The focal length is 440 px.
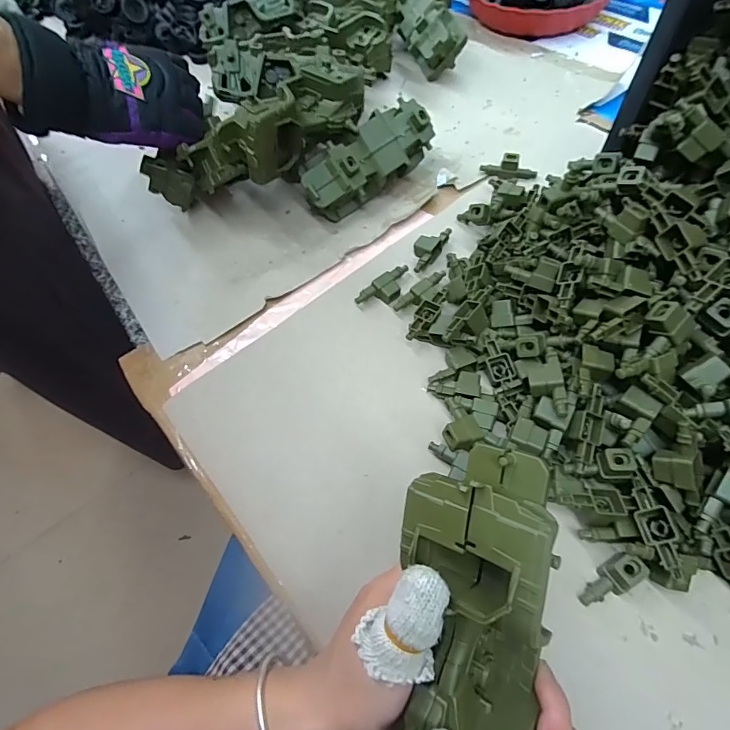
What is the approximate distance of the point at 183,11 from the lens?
0.834m

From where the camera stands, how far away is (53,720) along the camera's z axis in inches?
10.71

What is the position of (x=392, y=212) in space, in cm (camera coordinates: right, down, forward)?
(3.3, -18.5, 53.2)

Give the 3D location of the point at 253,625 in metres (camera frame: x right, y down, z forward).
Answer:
(-0.116, 0.273, 0.461)

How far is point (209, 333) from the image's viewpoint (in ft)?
1.506

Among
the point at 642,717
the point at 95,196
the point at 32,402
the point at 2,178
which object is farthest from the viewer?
the point at 32,402

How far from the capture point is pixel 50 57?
38.7 centimetres

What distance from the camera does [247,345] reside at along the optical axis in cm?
45.3

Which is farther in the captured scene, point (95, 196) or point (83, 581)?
point (83, 581)

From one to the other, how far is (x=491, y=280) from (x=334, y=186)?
21.0 cm

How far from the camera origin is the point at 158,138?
47.3 cm

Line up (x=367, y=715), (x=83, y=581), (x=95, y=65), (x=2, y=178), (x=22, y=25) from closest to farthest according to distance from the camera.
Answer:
1. (x=367, y=715)
2. (x=22, y=25)
3. (x=95, y=65)
4. (x=2, y=178)
5. (x=83, y=581)

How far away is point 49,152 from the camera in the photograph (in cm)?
68.9

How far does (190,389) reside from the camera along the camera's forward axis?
431 millimetres

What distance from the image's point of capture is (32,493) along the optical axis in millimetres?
1236

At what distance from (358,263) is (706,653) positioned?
434mm

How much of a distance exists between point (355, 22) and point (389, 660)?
797 mm

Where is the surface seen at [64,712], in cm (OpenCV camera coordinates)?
(-18.8, 21.7, 27.5)

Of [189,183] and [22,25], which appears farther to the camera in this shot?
[189,183]

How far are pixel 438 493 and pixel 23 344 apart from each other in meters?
0.668

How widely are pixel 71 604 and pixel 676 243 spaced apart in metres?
1.353

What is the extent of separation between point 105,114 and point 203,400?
0.298m
